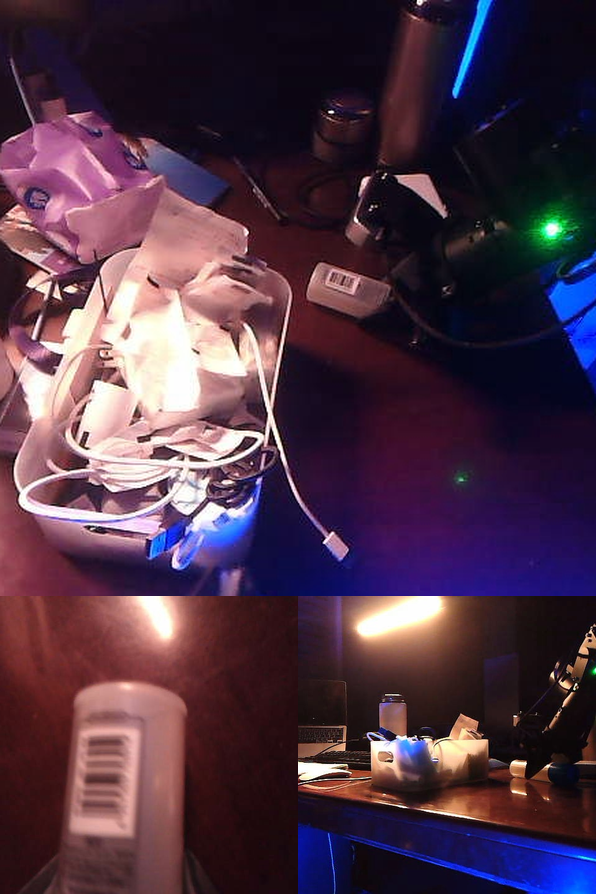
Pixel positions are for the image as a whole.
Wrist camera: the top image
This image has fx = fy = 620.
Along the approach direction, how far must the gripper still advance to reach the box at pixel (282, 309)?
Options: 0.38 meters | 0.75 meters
0.38 meters
